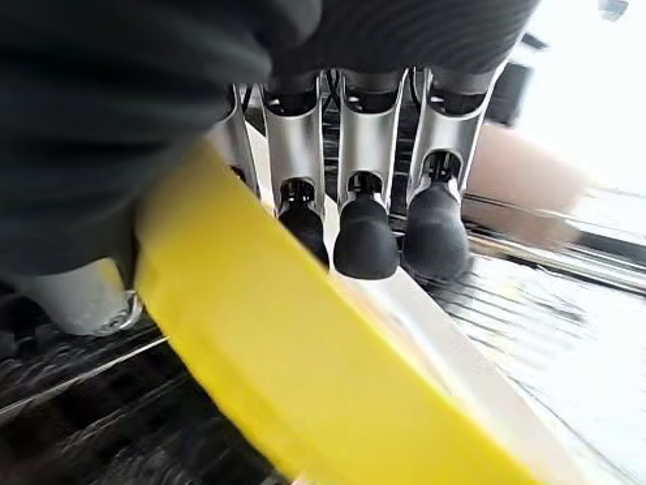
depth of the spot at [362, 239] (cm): 13.6
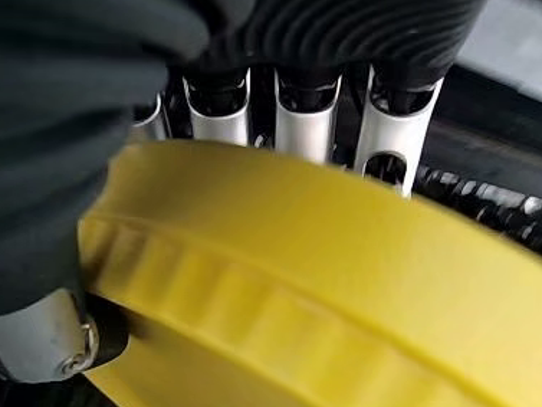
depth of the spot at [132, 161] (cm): 10.2
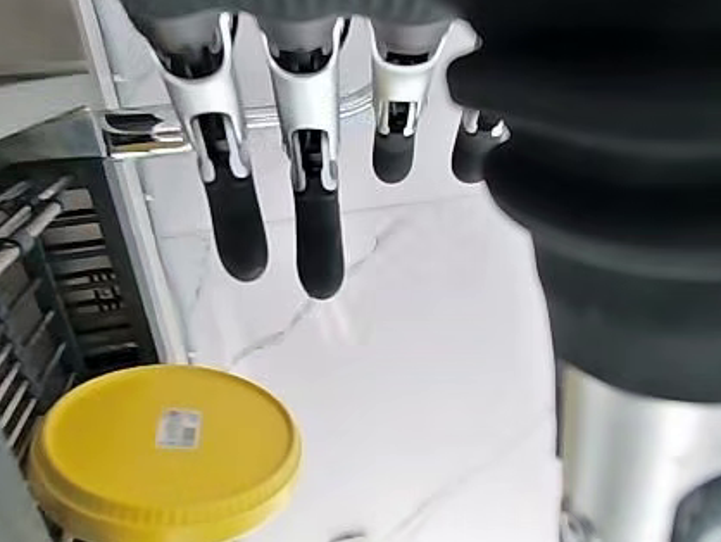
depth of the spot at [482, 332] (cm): 80.7
